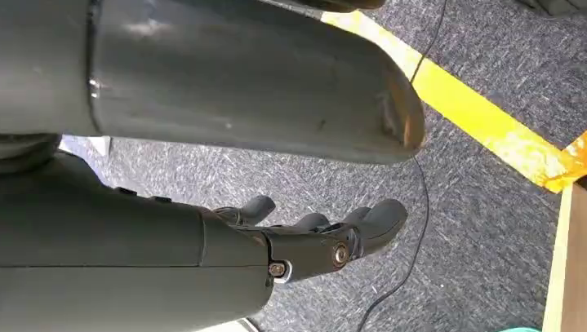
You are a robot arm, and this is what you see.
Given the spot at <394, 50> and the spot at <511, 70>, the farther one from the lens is the spot at <394, 50>.
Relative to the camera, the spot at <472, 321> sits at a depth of 24.7 inches.
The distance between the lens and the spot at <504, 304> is 23.0 inches.
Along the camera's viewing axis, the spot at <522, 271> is 21.7 inches out.
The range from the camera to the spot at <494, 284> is 23.1 inches.
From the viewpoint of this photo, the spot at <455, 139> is 22.3 inches away.
